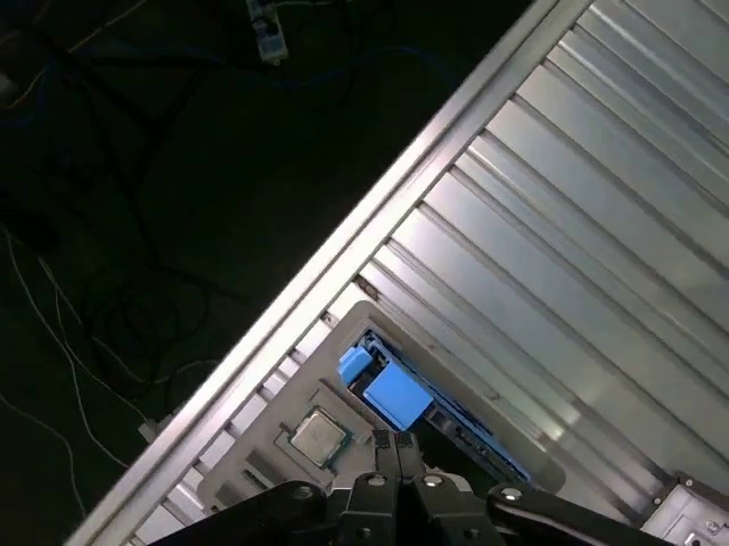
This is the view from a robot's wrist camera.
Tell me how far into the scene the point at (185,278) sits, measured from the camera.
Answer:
Approximately 120.6 cm.
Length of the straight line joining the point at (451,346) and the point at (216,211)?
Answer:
Approximately 99.2 cm.
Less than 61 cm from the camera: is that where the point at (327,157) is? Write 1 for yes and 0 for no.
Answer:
0
